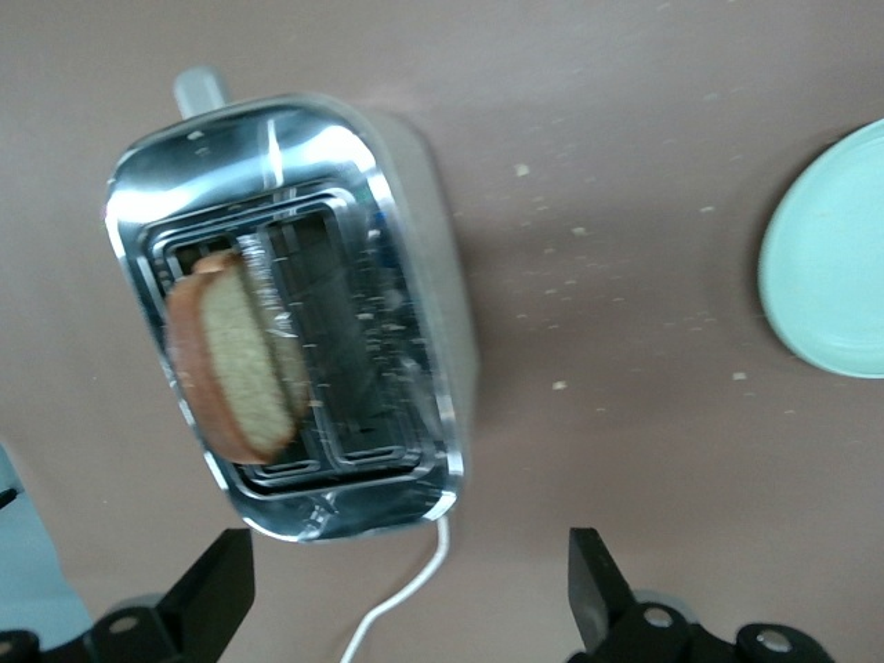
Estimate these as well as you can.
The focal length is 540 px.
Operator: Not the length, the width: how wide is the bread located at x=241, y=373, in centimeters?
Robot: 6.1 centimeters
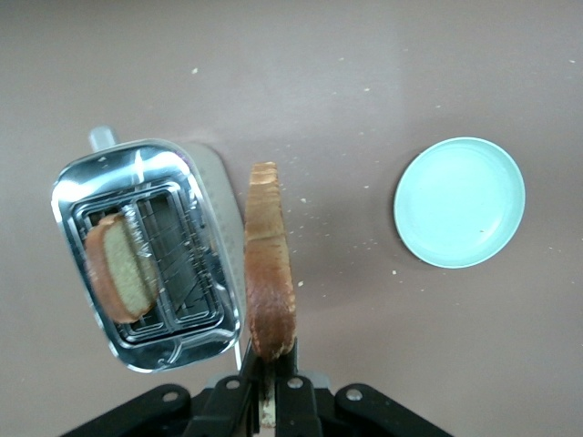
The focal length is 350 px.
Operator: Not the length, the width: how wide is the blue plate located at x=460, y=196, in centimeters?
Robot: 19.8 centimeters
